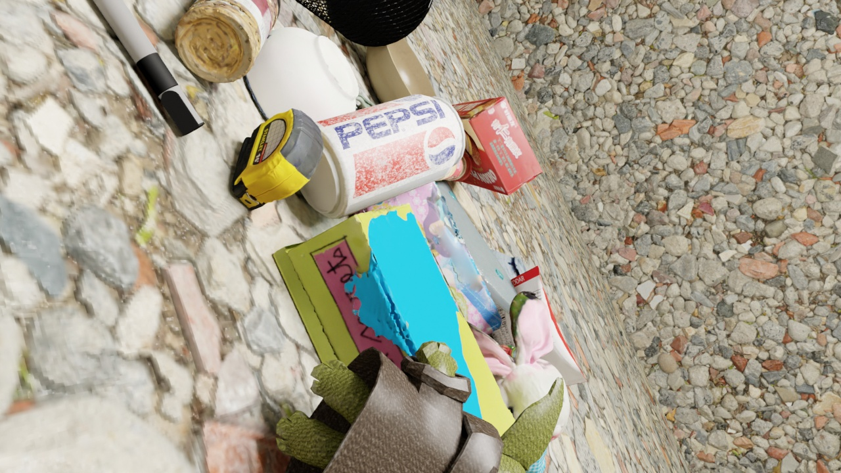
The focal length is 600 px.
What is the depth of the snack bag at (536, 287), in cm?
75.5
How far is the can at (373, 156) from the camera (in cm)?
51.0
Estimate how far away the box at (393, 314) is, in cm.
46.3
